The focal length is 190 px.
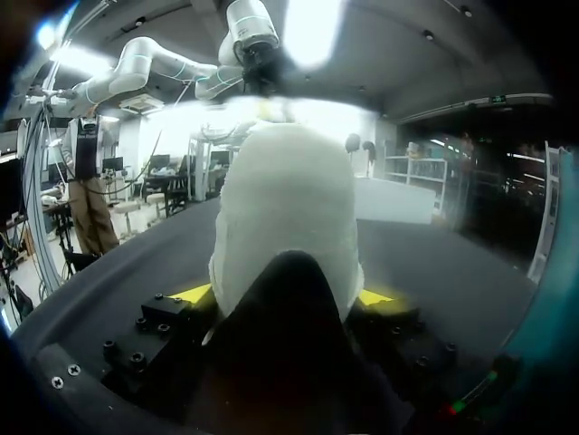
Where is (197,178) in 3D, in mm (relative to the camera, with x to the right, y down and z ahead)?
(-993, -486, 2033)

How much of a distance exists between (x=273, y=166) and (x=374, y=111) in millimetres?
5391

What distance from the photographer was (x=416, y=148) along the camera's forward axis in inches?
125.07

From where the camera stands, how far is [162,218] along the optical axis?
2.594m

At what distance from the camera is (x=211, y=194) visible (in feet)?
7.951

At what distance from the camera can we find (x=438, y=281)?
0.164 m

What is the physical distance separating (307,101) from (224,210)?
487.6cm

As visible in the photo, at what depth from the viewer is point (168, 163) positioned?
14.352ft

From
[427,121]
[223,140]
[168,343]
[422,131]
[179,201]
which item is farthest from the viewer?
[422,131]

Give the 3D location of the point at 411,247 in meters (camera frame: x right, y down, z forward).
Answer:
(0.213, 0.046, 0.264)

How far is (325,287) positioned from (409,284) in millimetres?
166

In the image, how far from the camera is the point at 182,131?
407.1 centimetres

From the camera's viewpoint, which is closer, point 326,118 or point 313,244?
point 313,244

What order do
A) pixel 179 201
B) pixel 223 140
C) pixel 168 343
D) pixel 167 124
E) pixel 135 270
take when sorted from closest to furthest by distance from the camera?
pixel 168 343, pixel 135 270, pixel 223 140, pixel 179 201, pixel 167 124

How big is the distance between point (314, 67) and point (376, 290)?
4.375 metres

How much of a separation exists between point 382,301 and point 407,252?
221 mm

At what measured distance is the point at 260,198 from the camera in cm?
6.6

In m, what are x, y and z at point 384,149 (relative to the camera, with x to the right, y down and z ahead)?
(2.706, -1.871, 4.363)

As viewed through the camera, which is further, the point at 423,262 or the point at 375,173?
the point at 375,173

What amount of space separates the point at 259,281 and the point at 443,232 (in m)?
0.511

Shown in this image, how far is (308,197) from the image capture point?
6.5 cm

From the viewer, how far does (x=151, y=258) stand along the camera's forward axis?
0.183 m

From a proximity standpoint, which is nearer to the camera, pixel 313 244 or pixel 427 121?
pixel 313 244
